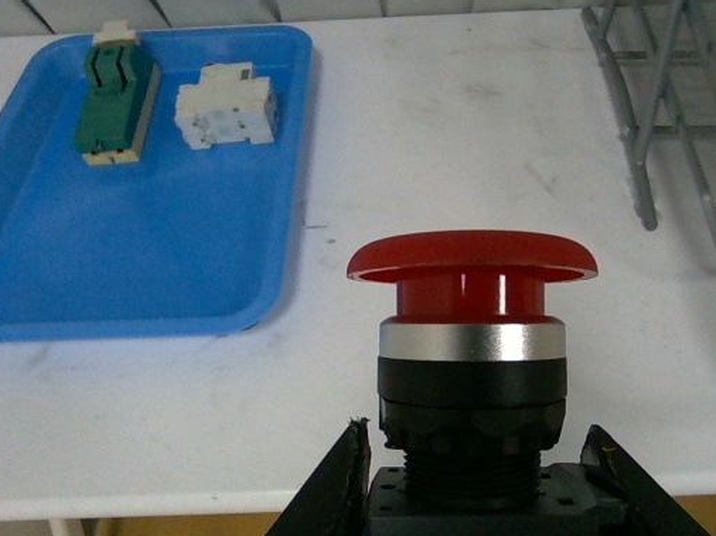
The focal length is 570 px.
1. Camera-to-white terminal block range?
Approximately 48.0 centimeters.
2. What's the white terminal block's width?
Best guess: 8.5 centimeters.
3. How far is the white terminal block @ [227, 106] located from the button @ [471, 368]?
It's about 47.2 centimeters.
